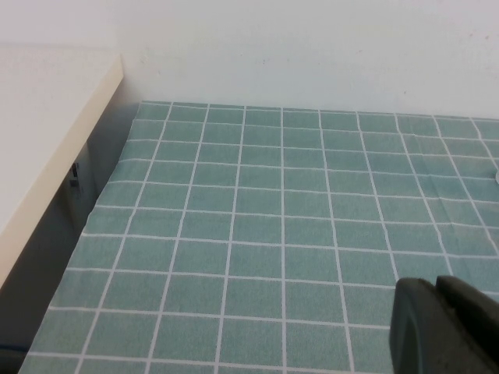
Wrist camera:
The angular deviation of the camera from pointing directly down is 52 deg.
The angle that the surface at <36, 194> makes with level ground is 88 deg.
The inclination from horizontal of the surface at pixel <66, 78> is 1 deg.
